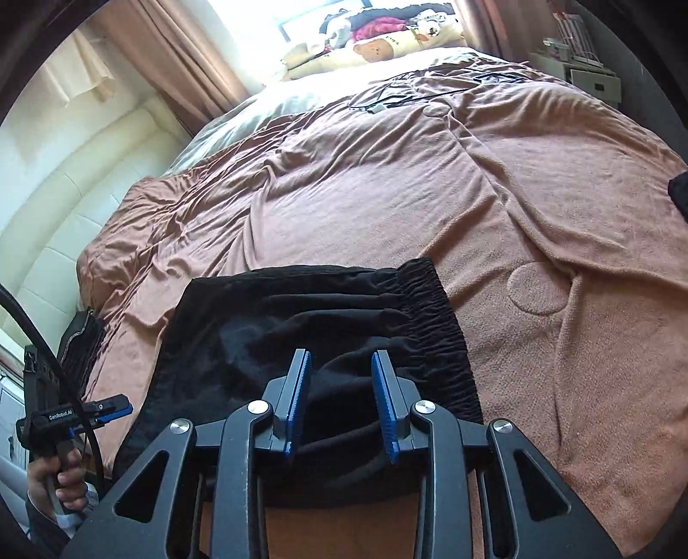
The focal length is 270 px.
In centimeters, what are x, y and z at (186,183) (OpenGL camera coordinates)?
(-56.9, 40.7, -82.3)

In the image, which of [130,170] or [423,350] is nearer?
[423,350]

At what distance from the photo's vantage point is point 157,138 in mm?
1235

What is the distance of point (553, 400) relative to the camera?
0.118 m

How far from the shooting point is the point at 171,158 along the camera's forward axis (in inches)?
52.76

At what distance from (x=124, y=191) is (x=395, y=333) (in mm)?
1644

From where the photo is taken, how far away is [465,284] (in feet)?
0.650

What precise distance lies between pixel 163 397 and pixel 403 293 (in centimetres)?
25.9

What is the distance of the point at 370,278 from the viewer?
194mm

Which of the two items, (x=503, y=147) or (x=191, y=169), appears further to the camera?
(x=191, y=169)

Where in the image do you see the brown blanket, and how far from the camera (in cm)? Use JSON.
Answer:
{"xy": [537, 214], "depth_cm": 19.0}

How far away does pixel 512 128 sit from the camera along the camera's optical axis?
27.8 centimetres

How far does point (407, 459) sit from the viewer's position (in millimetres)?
65

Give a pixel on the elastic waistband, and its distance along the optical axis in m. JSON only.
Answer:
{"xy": [443, 326], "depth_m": 0.154}

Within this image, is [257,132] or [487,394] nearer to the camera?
[487,394]

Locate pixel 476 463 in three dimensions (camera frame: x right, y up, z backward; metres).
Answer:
(0.041, -0.051, -0.062)

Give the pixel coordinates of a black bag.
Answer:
[81, 344]

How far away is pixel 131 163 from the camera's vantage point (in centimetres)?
109.6

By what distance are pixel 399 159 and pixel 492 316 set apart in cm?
27.2

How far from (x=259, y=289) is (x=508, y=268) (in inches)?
8.30
